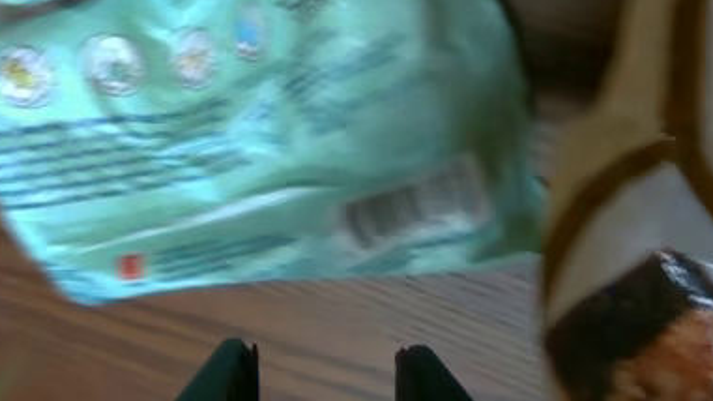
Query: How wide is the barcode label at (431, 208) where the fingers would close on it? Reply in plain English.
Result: It measures about 11 millimeters.
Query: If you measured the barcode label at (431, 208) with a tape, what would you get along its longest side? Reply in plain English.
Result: around 27 millimeters
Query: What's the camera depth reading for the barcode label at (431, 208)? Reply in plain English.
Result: It's about 112 millimeters away.
